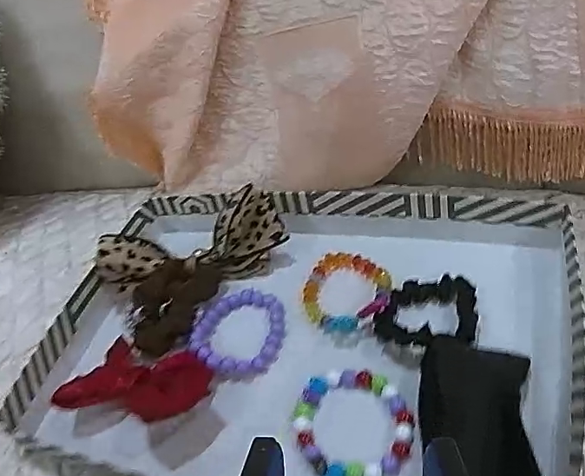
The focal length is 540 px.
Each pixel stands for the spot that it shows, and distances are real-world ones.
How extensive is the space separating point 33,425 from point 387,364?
0.782 ft

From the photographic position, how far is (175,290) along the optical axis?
359mm

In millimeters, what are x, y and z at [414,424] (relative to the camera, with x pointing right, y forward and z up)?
(63, 260, -96)

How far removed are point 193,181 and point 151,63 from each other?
4.92 inches

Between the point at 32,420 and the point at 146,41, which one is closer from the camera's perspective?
the point at 32,420

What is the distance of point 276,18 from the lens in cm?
40.3

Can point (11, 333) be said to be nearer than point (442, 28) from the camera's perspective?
No

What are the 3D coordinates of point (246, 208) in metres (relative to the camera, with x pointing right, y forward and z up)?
(-0.032, 0.376, 0.021)

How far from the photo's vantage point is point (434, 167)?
0.41 metres

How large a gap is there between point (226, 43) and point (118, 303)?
0.23 m

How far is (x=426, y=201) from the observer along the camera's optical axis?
35.7cm

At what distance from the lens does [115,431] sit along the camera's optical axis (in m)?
0.30

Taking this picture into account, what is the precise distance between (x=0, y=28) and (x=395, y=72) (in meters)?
0.47

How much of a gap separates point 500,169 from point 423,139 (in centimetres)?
6.3

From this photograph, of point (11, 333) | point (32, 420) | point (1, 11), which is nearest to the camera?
point (32, 420)

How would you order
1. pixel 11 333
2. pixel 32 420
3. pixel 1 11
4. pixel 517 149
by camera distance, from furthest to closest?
pixel 1 11 > pixel 11 333 > pixel 517 149 > pixel 32 420

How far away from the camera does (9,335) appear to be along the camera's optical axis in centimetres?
41.9

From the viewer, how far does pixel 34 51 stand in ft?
1.80

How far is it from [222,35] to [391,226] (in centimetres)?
21.8

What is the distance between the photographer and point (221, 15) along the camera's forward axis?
0.41m

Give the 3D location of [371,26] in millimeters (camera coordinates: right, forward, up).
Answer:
(52, 359, 152)

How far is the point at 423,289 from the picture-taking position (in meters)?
0.32
